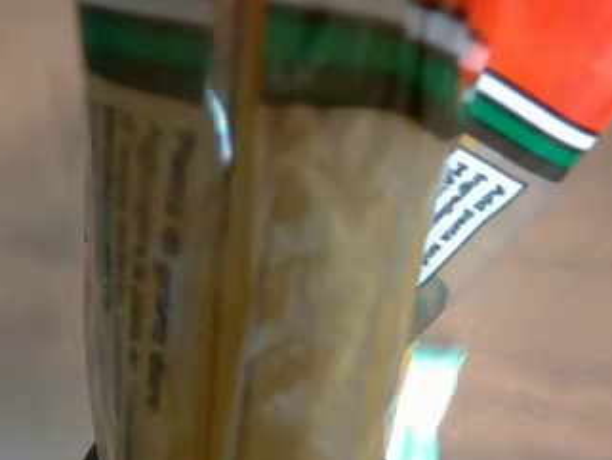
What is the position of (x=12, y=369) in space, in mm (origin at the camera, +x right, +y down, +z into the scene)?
(-202, 96, 403)

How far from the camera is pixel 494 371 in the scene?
0.497 meters

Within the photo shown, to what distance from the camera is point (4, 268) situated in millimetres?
404

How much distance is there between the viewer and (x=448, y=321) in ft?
1.604

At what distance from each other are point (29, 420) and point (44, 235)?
128mm

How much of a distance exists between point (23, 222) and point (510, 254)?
0.364 m

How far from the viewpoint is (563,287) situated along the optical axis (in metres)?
0.515

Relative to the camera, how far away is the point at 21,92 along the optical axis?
0.411 m

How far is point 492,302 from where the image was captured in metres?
0.499

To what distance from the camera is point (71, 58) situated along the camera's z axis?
421 mm

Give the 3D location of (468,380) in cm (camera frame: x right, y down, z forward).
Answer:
(12.0, 11.4, 49.1)

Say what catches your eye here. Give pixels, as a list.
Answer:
- packet (252,258)

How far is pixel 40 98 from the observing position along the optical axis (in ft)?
1.359
